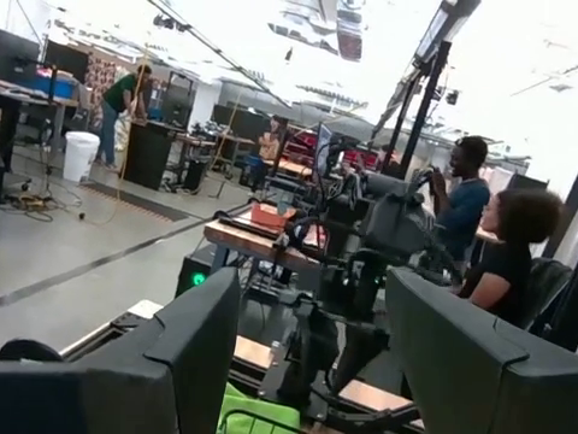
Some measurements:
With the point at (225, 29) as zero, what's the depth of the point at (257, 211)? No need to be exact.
About -329 centimetres
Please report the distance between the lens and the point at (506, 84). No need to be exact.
About 485 centimetres
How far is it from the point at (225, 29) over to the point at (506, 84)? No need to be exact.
About 379 centimetres
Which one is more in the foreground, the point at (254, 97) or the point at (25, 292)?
The point at (25, 292)
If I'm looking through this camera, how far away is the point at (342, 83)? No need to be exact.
About 545 centimetres
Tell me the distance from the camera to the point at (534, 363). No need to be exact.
About 6 centimetres
